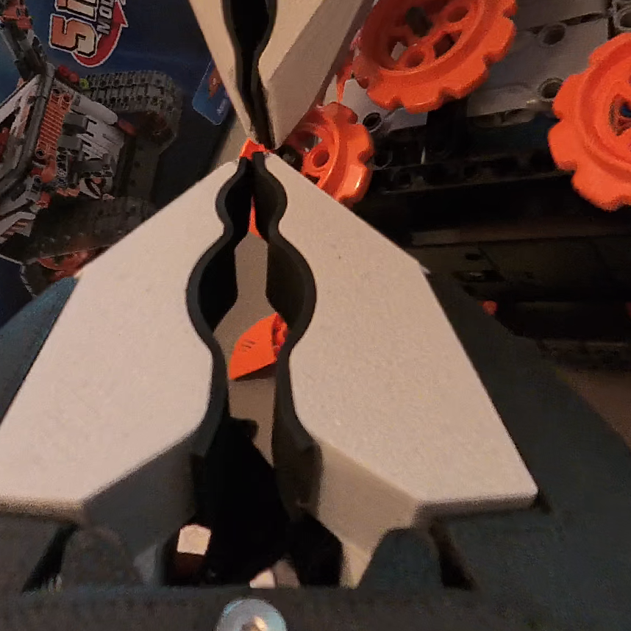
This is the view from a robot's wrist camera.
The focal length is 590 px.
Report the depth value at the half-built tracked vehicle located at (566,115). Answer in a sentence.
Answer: Measured from the camera, the half-built tracked vehicle located at (566,115) is 11.7 centimeters away.
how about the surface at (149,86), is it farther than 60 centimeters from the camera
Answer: no
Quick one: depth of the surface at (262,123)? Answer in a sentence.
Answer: Seen from the camera, the surface at (262,123) lies at a depth of 13.9 centimeters.
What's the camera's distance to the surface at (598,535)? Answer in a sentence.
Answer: The surface at (598,535) lies at roughly 6.8 centimeters from the camera.
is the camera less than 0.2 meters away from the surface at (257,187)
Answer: yes
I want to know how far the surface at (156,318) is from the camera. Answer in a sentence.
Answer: The surface at (156,318) has a depth from the camera of 8.6 centimeters.
